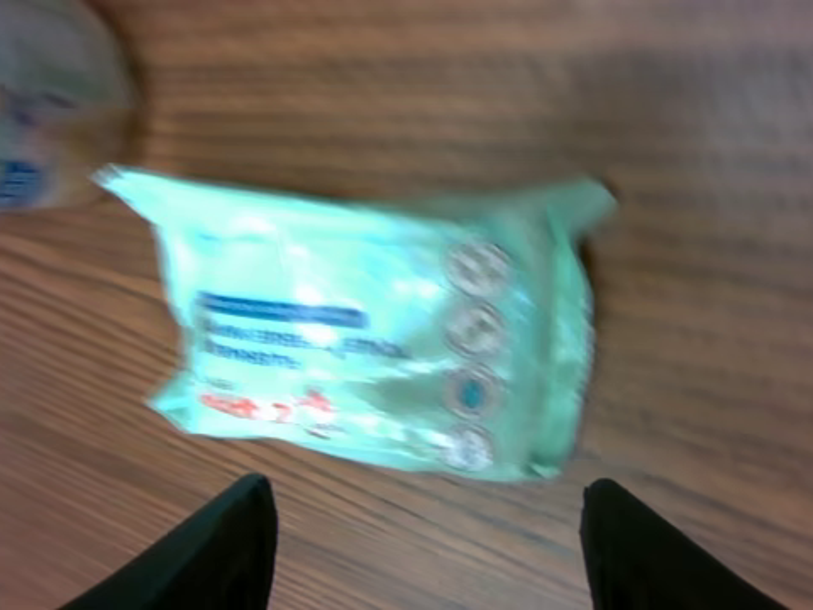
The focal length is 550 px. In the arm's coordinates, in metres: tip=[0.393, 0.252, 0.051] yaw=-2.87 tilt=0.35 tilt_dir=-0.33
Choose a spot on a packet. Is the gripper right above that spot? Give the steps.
Packet: at (383, 321)
Where the gripper would land: (482, 410)
Offset right in the picture ≈ -0.024 m
Offset up in the picture ≈ 0.020 m
Picture right, in the arm's axes = (cos(yaw), sin(yaw)) = (cos(-2.87), sin(-2.87)) = (-0.963, -0.268)
Picture up, in the arm's axes = (-sin(yaw), cos(yaw)) = (0.268, -0.963)
Move = offset right * picture right + offset up * picture up = -0.024 * (-0.963, -0.268) + 0.020 * (0.268, -0.963) = (0.028, -0.013) m
Goal = tip + move = (0.393, 0.252) + (0.028, -0.013) = (0.421, 0.239) m
Distance to move = sqrt(0.028^2 + (-0.013)^2) = 0.031 m
Lined up (within 0.02 m)? 0.031 >= 0.02, so no
